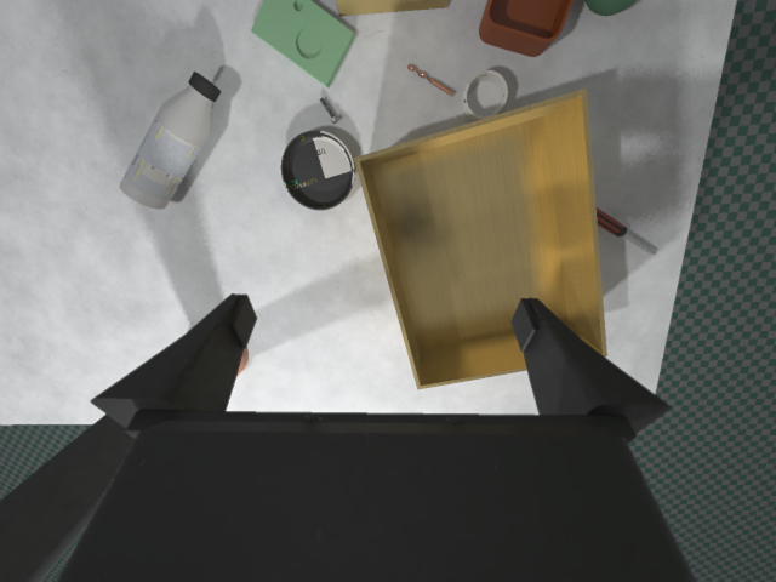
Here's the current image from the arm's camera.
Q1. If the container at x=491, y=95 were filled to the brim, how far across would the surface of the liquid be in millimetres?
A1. 41 mm.

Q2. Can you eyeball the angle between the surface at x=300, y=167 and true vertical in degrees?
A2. 90 deg.

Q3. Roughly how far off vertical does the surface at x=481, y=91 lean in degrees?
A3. 90 deg.

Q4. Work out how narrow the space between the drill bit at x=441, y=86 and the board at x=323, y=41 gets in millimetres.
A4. 67 mm.

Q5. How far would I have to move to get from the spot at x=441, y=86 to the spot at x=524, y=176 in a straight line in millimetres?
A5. 140 mm.

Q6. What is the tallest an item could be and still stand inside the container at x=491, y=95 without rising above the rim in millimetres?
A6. 21 mm.

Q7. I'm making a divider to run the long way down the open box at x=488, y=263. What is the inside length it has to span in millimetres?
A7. 260 mm.

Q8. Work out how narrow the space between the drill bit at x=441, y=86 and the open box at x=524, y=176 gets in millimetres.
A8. 43 mm.

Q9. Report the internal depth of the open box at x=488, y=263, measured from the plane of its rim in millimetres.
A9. 85 mm.

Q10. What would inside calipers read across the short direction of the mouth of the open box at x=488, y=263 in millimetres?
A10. 206 mm.

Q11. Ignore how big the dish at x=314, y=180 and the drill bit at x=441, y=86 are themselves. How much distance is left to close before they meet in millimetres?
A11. 108 mm.

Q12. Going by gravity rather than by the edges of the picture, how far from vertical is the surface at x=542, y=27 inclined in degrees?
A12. 89 deg.

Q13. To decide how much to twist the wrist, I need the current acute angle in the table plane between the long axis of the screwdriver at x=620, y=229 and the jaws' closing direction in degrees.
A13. 29 deg.

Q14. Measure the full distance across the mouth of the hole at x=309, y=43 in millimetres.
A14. 30 mm.

